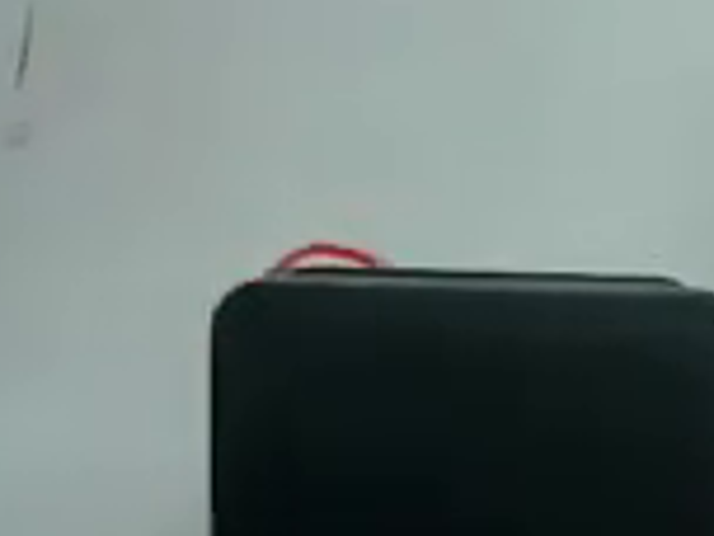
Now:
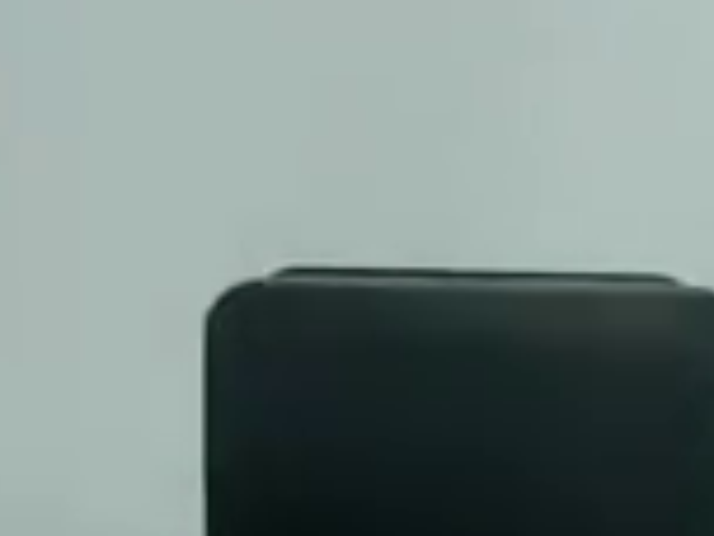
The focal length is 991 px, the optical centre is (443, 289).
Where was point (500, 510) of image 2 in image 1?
moved
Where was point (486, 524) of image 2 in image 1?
moved
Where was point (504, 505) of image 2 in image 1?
moved
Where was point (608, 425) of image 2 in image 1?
moved
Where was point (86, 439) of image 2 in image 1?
out of view
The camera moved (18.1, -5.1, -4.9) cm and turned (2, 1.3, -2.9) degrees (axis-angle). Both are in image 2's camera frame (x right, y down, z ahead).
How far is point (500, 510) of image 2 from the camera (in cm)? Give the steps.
Match in image 1: it moved, so can't triangulate
Depth ≈ 8.6 cm
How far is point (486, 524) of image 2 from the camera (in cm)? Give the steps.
Match in image 1: it moved, so can't triangulate
Depth ≈ 8.6 cm
